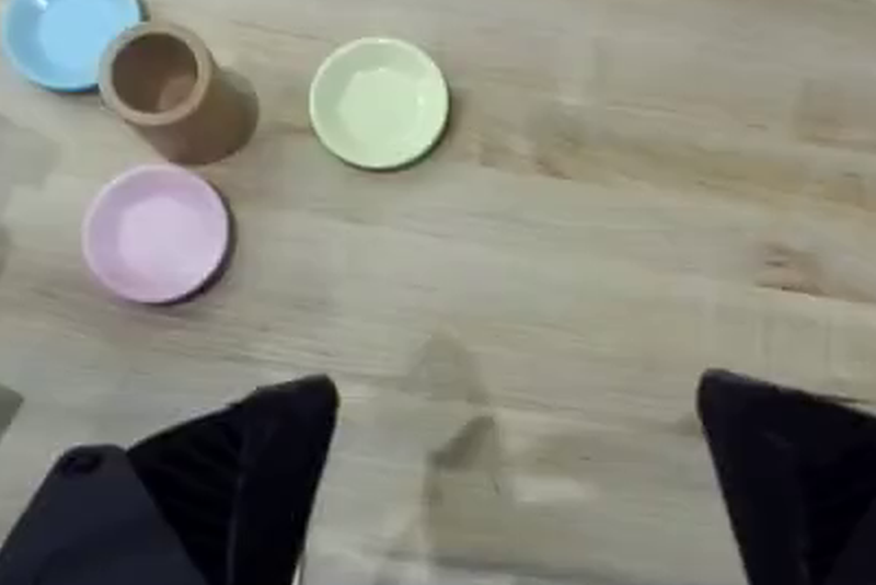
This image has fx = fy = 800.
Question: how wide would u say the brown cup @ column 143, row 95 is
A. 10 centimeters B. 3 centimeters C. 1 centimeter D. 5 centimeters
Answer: D

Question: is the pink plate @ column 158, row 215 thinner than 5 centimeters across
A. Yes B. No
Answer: B

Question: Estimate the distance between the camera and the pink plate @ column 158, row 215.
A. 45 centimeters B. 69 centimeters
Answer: A

